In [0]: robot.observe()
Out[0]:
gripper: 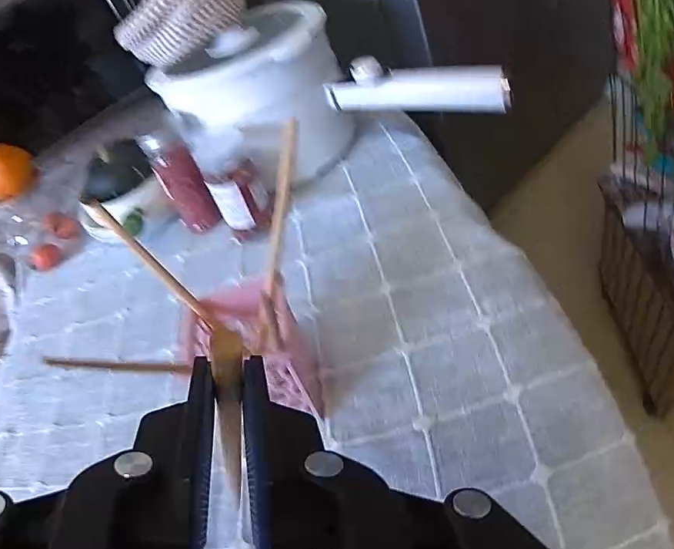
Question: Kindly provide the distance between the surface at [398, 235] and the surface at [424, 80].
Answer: 17.4 cm

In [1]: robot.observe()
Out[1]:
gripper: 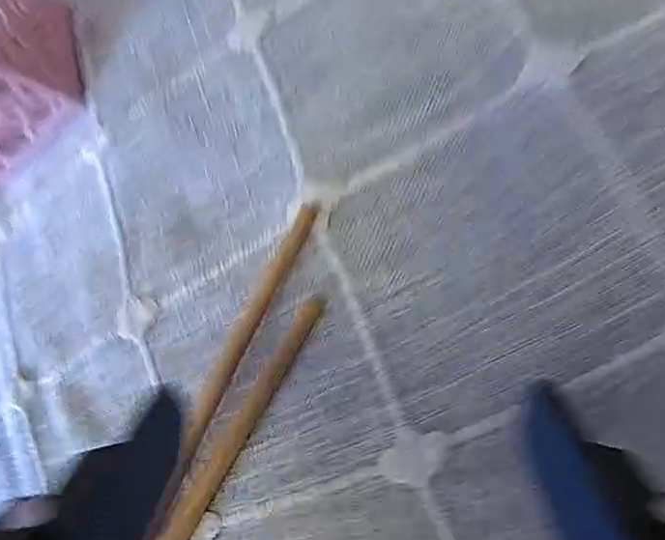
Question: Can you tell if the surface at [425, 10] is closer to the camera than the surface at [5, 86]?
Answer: yes

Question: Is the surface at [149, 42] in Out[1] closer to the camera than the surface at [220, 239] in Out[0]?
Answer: yes

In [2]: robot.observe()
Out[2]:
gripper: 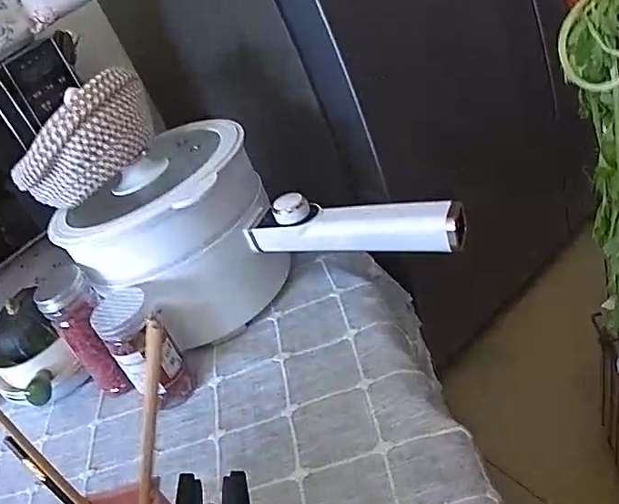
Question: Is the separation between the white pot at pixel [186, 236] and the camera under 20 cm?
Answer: no

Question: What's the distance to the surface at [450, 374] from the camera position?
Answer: 87.5 cm

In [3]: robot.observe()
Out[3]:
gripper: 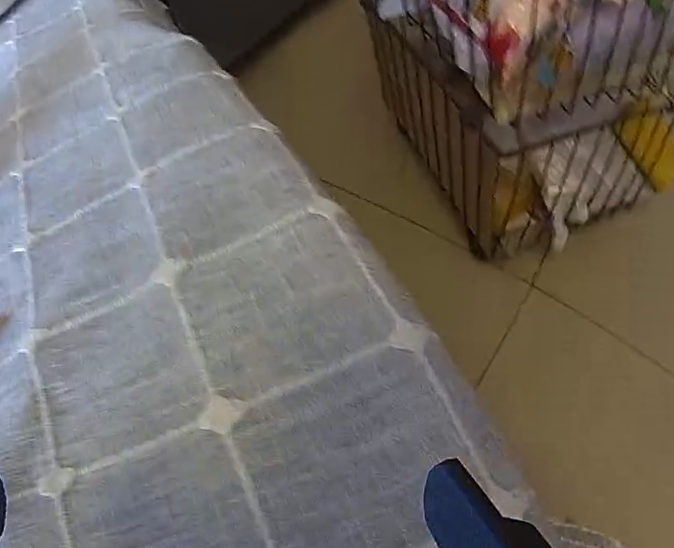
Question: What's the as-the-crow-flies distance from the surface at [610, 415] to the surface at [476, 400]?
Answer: 41.1 cm

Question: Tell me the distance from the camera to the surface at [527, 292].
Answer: 56.8 cm

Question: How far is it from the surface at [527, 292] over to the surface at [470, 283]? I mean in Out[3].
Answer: 6.9 cm

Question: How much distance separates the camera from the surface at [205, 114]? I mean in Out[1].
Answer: 18.9 cm

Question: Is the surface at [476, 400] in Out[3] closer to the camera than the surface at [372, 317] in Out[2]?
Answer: yes

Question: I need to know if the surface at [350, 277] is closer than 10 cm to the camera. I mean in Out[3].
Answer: no

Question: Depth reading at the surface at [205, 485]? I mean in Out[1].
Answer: 16.5 cm

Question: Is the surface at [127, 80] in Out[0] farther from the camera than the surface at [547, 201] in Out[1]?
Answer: yes

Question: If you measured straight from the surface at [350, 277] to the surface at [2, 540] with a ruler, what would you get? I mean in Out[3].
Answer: 17.9 cm

